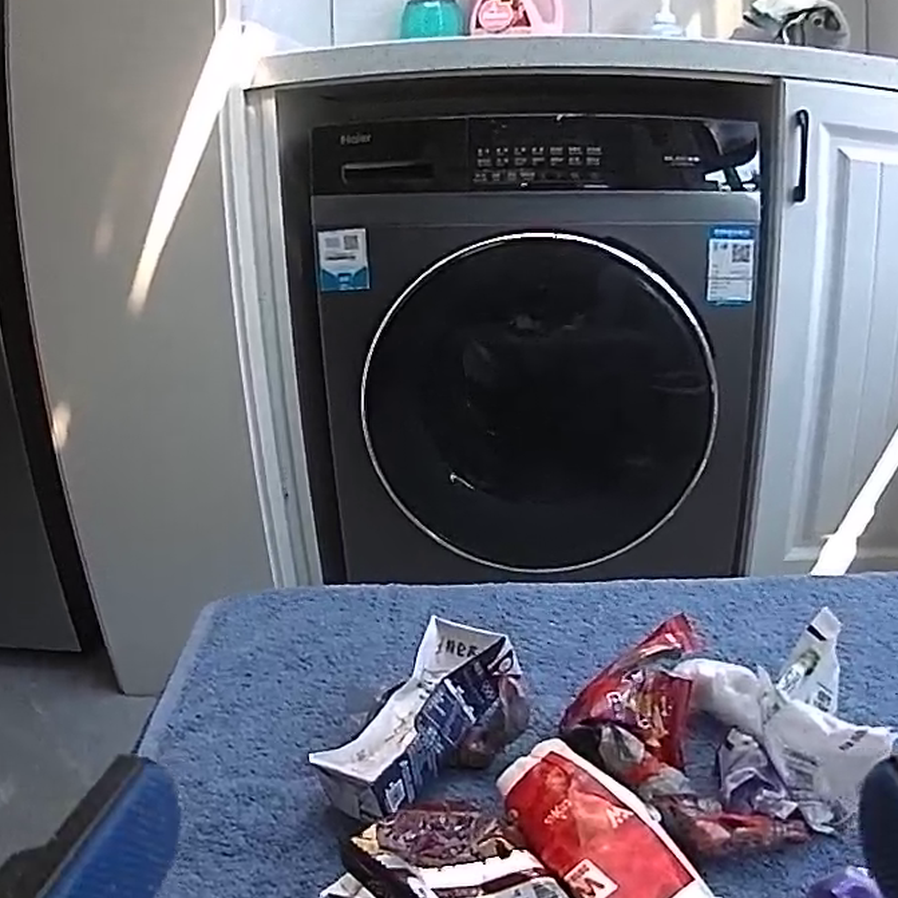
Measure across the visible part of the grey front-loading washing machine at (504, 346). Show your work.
Real span ≈ 60.8 cm
Endpoints: (318, 350), (760, 342)
Apparent span = √((760 − 318)² + (350 − 342)²) = 442 px
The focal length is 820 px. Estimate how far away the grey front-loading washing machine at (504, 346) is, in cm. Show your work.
Distance from the camera = focal length × real span / apparent span = 820 × 60.8 / 442 = 112.8 cm
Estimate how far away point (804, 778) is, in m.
0.392
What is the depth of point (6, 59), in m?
0.817
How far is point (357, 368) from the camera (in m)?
1.091
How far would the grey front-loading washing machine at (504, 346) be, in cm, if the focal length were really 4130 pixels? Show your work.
Distance from the camera = focal length × real span / apparent span = 4130 × 60.8 / 442 = 568.1 cm
